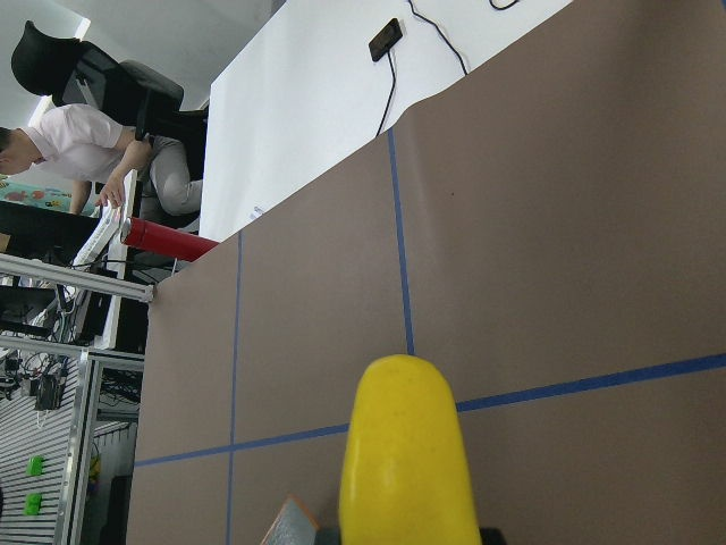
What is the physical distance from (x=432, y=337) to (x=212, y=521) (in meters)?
0.523

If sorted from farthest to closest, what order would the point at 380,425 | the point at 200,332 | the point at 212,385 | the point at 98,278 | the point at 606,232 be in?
the point at 98,278 → the point at 200,332 → the point at 212,385 → the point at 606,232 → the point at 380,425

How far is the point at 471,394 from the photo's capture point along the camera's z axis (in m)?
0.550

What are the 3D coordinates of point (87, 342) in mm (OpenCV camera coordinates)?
(-978, 254, 1857)

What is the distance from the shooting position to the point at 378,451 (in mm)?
146

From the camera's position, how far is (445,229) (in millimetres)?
630

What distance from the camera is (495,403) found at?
52.8 cm

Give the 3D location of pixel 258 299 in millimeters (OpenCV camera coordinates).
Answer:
(-182, 49, 906)

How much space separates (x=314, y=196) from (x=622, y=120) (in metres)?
0.481

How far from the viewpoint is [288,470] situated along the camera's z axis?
742 millimetres

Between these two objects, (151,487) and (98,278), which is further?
(98,278)

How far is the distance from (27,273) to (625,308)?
1.108 metres

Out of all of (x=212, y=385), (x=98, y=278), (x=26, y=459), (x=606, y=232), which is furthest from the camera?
(x=26, y=459)

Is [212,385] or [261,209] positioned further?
[261,209]

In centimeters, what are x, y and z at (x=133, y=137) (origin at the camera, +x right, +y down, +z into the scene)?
(-97.7, -56.4, 222.3)

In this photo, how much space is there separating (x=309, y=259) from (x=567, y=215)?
0.420 m

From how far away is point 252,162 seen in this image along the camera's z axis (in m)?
1.275

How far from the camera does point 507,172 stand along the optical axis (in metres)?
0.582

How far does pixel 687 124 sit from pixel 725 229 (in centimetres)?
10.3

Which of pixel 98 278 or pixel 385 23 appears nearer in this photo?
pixel 385 23

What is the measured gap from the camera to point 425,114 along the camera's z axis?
69.9 centimetres

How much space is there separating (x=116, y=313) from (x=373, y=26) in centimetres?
132.5

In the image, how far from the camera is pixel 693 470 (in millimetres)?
392
